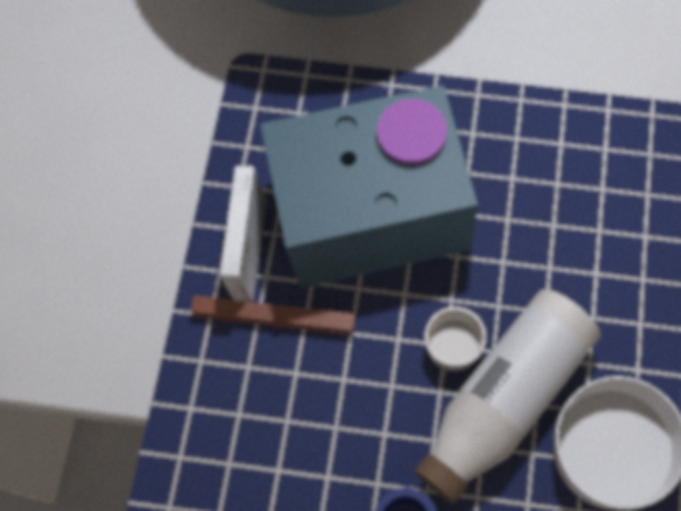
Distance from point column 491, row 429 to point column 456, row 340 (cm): 7.8 cm
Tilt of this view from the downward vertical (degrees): 21°
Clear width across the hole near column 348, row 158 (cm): 1.0 cm
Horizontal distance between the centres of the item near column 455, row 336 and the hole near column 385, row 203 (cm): 8.0 cm
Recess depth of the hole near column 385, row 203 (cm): 0.4 cm
